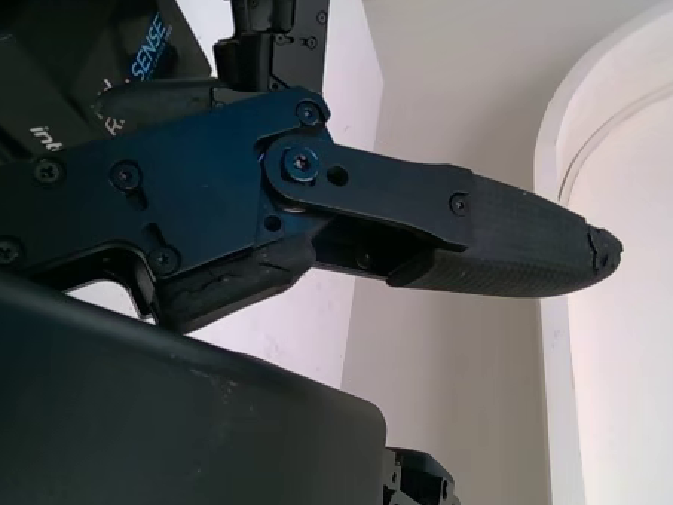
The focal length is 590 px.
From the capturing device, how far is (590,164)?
2.404ft

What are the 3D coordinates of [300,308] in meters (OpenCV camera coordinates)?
(-0.035, 0.054, 0.571)

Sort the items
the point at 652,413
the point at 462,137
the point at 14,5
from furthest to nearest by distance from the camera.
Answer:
the point at 462,137 → the point at 652,413 → the point at 14,5

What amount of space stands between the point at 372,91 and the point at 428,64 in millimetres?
134

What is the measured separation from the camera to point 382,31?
0.98 meters

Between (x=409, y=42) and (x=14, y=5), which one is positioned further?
(x=409, y=42)

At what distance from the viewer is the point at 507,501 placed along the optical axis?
57.1 centimetres

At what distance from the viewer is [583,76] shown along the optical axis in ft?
2.26

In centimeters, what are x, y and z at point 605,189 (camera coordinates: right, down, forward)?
(32.8, -7.7, 70.9)

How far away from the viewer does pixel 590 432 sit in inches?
22.66

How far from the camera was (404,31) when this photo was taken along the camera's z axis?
96.8 centimetres

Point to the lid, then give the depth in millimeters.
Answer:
(30,67), 198 millimeters

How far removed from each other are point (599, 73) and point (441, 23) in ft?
1.10

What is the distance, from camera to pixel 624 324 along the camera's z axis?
24.39 inches

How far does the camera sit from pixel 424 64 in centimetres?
91.8

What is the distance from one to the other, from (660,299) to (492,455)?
0.25 metres

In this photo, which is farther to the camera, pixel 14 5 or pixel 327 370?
pixel 327 370

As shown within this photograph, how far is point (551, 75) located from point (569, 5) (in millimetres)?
155
